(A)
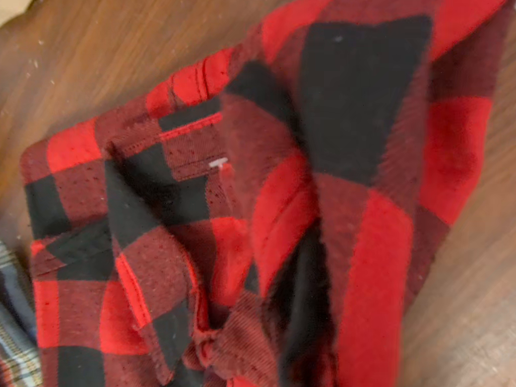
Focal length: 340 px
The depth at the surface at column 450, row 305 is six inches.
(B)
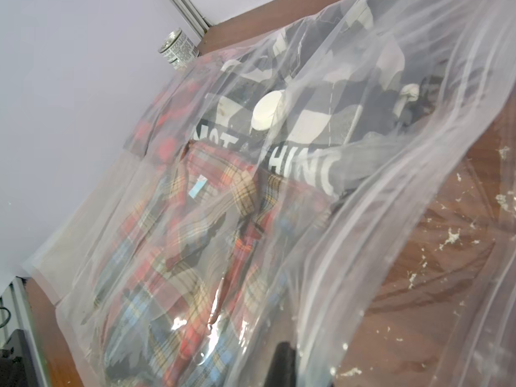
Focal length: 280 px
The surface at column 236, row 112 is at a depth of fourteen inches.
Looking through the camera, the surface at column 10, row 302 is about twenty-three inches away.
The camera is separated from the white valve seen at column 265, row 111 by thirteen inches.
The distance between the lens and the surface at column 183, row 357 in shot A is seven inches.
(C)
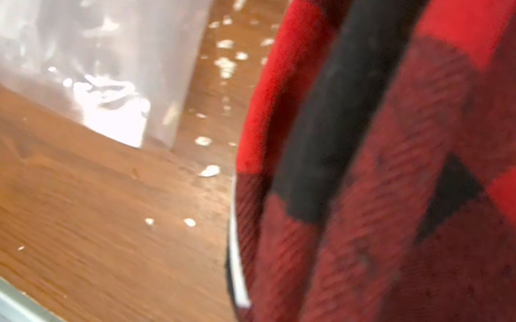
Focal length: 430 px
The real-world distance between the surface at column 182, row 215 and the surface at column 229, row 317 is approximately two inches.
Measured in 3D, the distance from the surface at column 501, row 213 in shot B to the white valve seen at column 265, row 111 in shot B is nine inches.
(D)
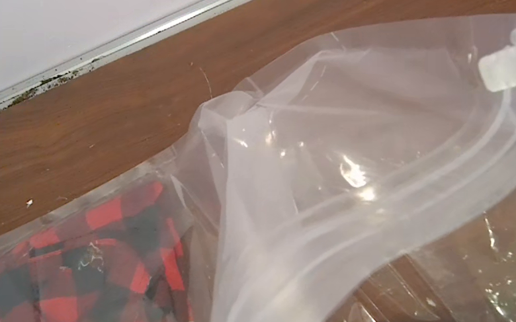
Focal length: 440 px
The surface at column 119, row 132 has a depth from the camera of twenty inches.
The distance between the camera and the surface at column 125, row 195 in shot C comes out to eight inches.
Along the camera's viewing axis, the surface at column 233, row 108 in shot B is fifteen inches out.
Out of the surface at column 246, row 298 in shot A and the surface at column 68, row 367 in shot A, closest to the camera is the surface at column 246, row 298 in shot A.
